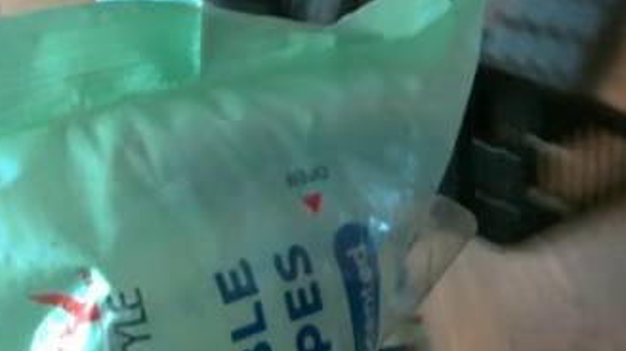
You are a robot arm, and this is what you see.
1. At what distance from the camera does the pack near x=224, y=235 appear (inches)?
Maybe 2.6 inches.
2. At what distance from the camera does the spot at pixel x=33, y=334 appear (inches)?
Maybe 2.7 inches.
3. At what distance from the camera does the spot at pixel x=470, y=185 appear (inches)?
Maybe 10.3 inches.
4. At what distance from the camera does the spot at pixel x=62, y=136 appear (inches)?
Maybe 2.7 inches.
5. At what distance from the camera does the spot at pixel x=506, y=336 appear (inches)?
Maybe 25.8 inches.
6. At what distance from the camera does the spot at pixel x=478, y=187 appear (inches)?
Maybe 10.3 inches.
